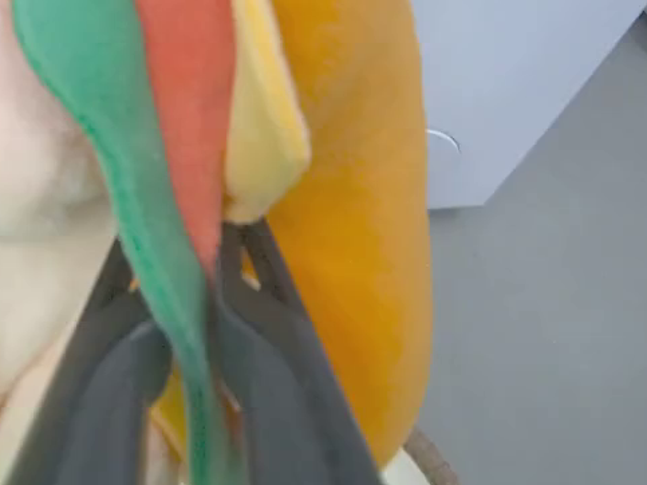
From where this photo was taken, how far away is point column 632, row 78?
Approx. 746 millimeters

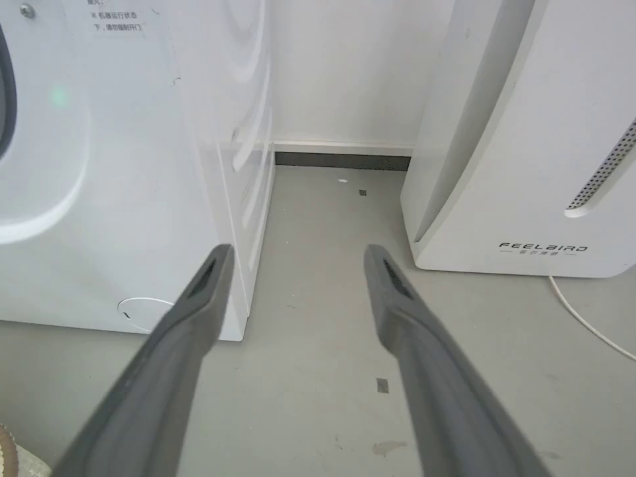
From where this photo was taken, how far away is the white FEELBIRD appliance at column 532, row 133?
Approx. 398 millimeters

